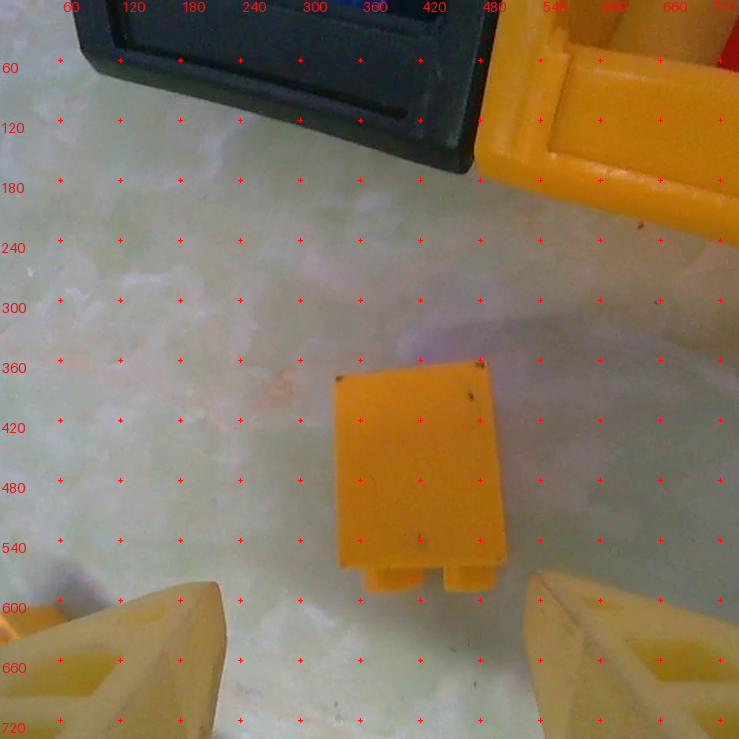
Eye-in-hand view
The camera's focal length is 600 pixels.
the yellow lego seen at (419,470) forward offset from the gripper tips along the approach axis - 2.7cm
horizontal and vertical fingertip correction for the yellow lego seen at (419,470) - 0.9cm right and 0.7cm up
